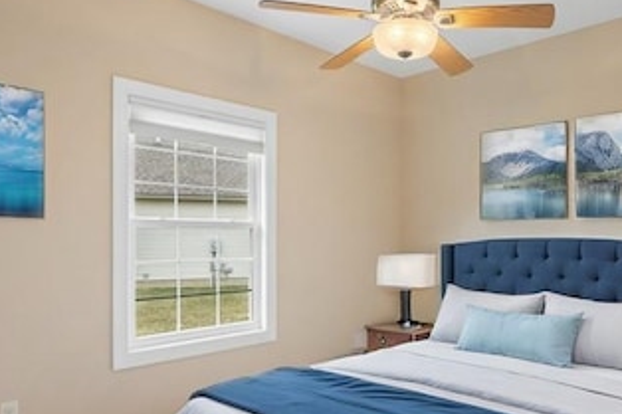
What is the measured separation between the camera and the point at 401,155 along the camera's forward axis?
16.5 ft

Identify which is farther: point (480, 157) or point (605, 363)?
point (480, 157)

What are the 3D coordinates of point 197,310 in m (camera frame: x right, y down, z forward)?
(-0.74, 0.70, 3.91)

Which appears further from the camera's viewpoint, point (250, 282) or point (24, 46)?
point (250, 282)

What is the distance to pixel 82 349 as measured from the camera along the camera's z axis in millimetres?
3312

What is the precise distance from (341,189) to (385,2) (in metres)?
2.27

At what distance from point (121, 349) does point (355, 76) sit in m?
2.73

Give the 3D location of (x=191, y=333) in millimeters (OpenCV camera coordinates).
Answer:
(-766, 848, 3845)

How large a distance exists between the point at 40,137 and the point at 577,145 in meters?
3.29

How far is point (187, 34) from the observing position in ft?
12.4

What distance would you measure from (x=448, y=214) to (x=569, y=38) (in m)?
1.62

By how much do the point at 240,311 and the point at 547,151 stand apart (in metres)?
2.49

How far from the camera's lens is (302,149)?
4329 millimetres

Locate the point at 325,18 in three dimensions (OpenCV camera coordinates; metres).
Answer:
(0.13, -1.25, 3.85)

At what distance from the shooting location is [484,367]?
2.89 m

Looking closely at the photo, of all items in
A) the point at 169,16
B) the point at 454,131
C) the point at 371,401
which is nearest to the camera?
the point at 371,401

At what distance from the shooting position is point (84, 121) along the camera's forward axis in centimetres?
338

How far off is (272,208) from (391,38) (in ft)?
6.49

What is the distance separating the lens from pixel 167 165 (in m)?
3.83

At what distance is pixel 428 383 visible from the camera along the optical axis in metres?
2.68

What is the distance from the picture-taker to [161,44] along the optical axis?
3.66 metres

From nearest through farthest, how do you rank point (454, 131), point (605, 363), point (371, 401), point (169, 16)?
point (371, 401) → point (605, 363) → point (169, 16) → point (454, 131)

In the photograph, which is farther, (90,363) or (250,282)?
(250,282)
